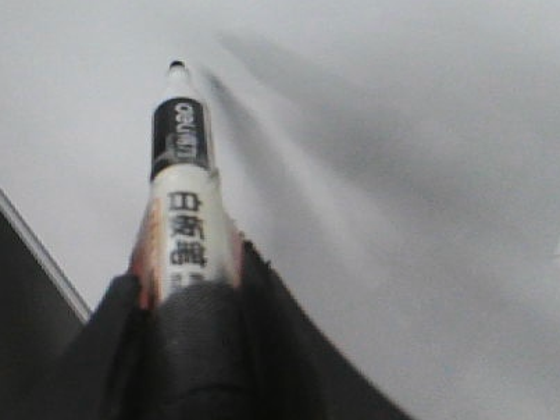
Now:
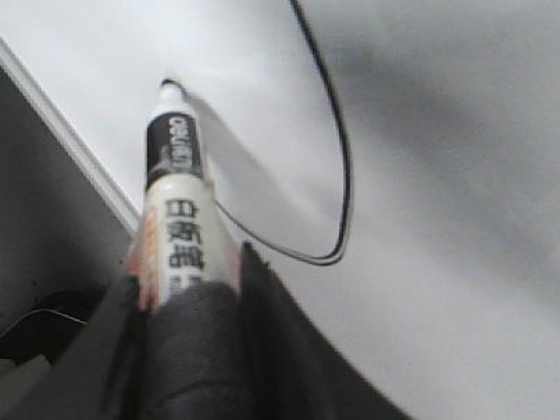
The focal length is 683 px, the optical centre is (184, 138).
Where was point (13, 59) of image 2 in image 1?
[23, 218]
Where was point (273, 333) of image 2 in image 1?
on the gripper
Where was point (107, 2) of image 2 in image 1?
[92, 186]
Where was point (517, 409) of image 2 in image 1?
out of view
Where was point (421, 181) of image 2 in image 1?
hidden
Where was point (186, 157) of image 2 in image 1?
moved
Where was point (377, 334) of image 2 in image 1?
hidden
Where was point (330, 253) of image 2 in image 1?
hidden
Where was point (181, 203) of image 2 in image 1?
moved
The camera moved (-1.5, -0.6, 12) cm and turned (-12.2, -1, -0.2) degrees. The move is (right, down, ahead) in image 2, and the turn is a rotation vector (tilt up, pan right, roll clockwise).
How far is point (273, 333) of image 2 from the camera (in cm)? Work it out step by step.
In image 1: it moves with the camera, so can't triangulate
Depth by eye: about 8.8 cm
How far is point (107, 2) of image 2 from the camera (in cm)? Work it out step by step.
In image 1: (92, 186)
Lens distortion: small
Without the rotation = (92, 186) rotated by (12.2, 1, 0.2) degrees = (104, 40)
Disparity in y = 40 - 2 = 38 px
Pixels from centre = 40 - 138 = -98 px
Depth = (focal length * move down - pixels from centre * move ahead) / disparity = (683 * (-0.6) - (-98) * 12) / 38 = (-409.8 - (-1176)) / 38 = 766.2 / 38 = 20.2 cm
